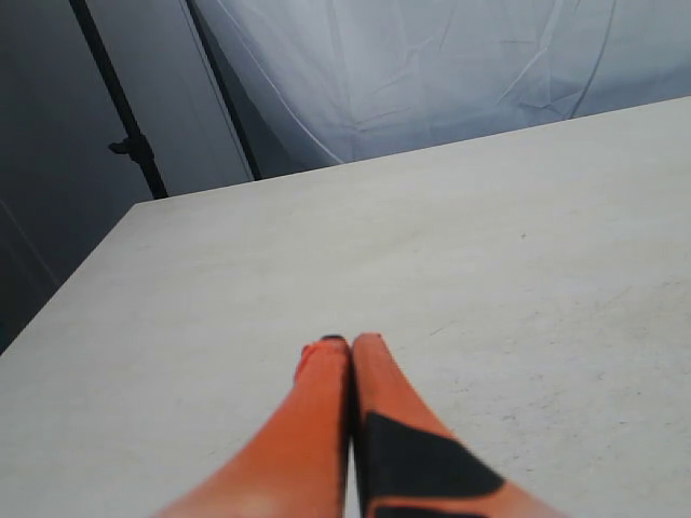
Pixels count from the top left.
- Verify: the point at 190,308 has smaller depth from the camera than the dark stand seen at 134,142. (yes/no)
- yes
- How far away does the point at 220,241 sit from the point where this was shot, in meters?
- It's 0.617 m away.
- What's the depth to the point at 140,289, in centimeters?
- Approximately 56.0 cm.
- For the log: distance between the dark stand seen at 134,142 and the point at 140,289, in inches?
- About 13.0 in.
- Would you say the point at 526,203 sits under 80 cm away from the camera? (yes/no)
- yes
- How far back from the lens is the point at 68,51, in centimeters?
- It's about 100.5 cm away.
